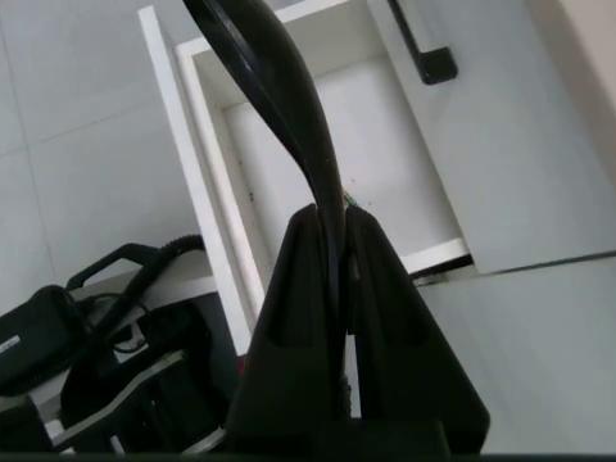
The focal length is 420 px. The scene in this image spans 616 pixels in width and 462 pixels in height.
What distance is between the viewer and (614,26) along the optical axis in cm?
13.6

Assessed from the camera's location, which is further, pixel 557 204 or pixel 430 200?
pixel 430 200

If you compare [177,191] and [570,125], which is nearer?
[570,125]

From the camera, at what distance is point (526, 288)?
0.941ft

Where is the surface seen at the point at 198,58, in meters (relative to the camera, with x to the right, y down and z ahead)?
(-0.115, -0.181, 0.436)

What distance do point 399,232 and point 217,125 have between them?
266 mm

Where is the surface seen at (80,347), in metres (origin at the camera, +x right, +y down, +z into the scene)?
(-0.374, 0.190, 0.679)

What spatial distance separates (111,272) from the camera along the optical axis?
2.468 feet

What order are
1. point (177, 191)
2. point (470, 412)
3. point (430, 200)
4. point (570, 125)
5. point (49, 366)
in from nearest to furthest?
point (470, 412) → point (570, 125) → point (430, 200) → point (49, 366) → point (177, 191)

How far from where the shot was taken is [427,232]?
54.9cm

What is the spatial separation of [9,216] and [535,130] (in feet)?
3.760

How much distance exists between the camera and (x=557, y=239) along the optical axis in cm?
23.1

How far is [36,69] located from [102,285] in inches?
27.08

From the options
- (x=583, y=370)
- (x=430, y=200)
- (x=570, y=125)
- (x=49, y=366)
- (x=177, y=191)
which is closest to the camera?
(x=570, y=125)

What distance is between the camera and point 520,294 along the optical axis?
0.985 ft

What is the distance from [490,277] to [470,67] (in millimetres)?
170

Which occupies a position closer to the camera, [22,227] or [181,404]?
[181,404]

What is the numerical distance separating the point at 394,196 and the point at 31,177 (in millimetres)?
909

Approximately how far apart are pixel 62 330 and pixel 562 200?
27.70 inches

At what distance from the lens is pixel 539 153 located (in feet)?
0.719

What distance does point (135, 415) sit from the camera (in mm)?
695

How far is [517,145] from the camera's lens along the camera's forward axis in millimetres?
239

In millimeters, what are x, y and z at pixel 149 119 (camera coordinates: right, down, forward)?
(-380, -266, 997)
